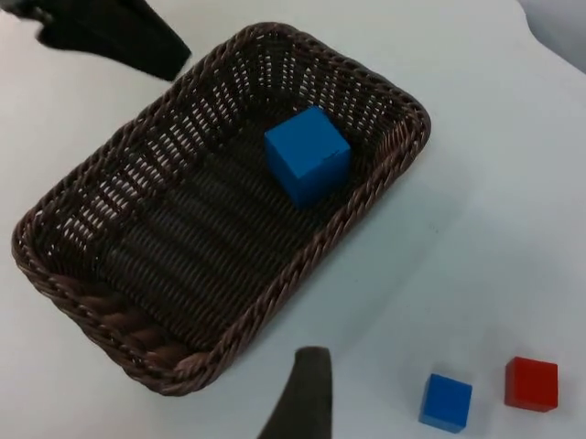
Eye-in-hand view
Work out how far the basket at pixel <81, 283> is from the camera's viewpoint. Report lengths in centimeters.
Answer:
~41.2 centimeters.
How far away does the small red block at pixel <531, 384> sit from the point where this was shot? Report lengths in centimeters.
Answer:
~38.5 centimeters.
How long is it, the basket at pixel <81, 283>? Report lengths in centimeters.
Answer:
~29.5 centimeters.
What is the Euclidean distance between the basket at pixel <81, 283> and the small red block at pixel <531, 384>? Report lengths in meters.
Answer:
~0.325 meters.
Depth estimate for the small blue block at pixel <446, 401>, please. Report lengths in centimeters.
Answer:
~38.0 centimeters.
